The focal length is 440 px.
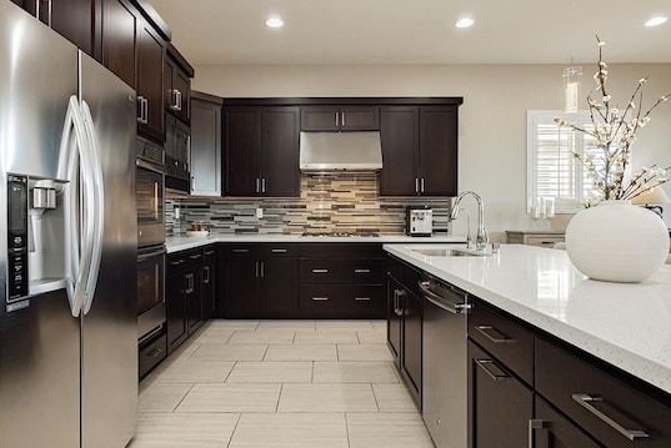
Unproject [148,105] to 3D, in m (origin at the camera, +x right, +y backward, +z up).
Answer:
(-1.22, -2.87, 0.77)

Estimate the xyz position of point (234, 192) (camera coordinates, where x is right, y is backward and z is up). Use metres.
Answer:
(-1.13, -4.92, 0.35)

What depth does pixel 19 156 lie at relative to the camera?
1.24 metres

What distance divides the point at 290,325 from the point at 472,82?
3.55 metres

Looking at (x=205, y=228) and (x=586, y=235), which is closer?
(x=586, y=235)

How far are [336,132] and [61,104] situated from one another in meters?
3.65

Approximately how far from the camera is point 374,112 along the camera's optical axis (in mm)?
4916

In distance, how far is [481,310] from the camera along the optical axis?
1383mm

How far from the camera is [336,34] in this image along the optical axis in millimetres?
4430

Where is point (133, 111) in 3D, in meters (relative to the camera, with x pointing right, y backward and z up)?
(-0.95, -2.07, 0.53)

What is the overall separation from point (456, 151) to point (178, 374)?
142 inches

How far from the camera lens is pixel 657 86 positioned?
5.34m

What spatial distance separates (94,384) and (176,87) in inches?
104

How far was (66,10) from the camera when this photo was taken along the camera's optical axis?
184 cm

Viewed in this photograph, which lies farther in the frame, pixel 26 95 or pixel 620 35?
pixel 620 35

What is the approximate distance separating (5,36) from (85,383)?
3.82 ft

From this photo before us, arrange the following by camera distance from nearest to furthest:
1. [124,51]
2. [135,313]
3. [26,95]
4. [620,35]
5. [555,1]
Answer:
[26,95], [135,313], [124,51], [555,1], [620,35]

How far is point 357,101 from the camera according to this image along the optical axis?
489 centimetres

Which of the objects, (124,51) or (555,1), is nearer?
(124,51)

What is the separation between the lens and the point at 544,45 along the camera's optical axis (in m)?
4.76

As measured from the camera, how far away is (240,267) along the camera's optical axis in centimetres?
467

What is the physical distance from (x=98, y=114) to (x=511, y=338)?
1.64 m

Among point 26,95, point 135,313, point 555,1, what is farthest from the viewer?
point 555,1
